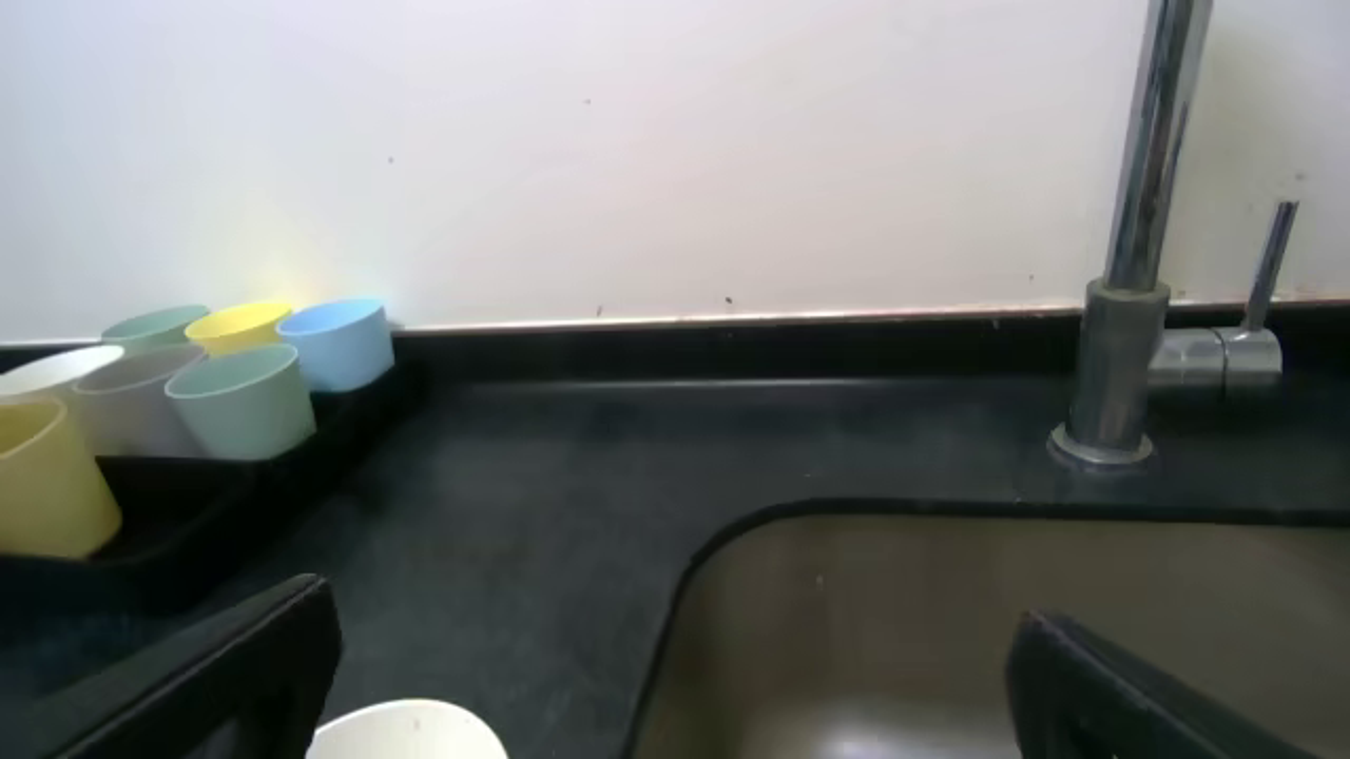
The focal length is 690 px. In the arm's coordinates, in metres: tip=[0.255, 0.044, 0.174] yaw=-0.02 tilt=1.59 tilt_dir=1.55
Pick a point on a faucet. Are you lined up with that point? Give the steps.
Faucet: at (1104, 439)
Where the gripper would land if lowered straight down: below the image
Offset right in the image ≈ 0.209 m
Offset up in the image ≈ 0.250 m
Image right, in the arm's axes = (cos(yaw), sin(yaw)) = (cos(-0.02), sin(-0.02)) = (1.000, -0.020)
Image up, in the arm's axes = (-sin(yaw), cos(yaw)) = (0.020, 1.000)
Move = offset right × image right + offset up × image up = 0.209 × (1.000, -0.020) + 0.250 × (0.020, 1.000) = (0.214, 0.246) m
Target = tip + move = (0.255, 0.044) + (0.214, 0.246) = (0.469, 0.290) m
Length of the move = √(0.214² + 0.246²) = 0.326 m
Lined up (within 0.02 m)? 0.326 ≥ 0.02, so no
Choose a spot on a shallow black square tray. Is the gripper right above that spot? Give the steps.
Shallow black square tray: at (165, 568)
Where the gripper would land if lowered straight down: below the image
Offset right in the image ≈ -0.282 m
Offset up in the image ≈ 0.192 m
Image right, in the arm's axes = (cos(yaw), sin(yaw)) = (cos(-0.02), sin(-0.02)) = (1.000, -0.020)
Image up, in the arm's axes = (-sin(yaw), cos(yaw)) = (0.020, 1.000)
Move = offset right × image right + offset up × image up = -0.282 × (1.000, -0.020) + 0.192 × (0.020, 1.000) = (-0.278, 0.198) m
Target = tip + move = (0.255, 0.044) + (-0.278, 0.198) = (-0.023, 0.242) m
Length of the move = √((-0.278)² + 0.198²) = 0.341 m
Lined up (within 0.02 m)? 0.341 ≥ 0.02, so no
